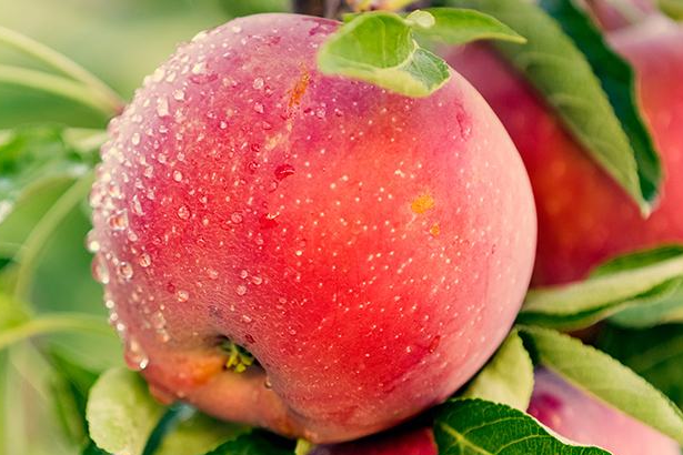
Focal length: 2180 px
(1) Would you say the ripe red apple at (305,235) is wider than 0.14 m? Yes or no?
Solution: no
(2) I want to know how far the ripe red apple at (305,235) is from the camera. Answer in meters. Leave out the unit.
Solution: 0.350
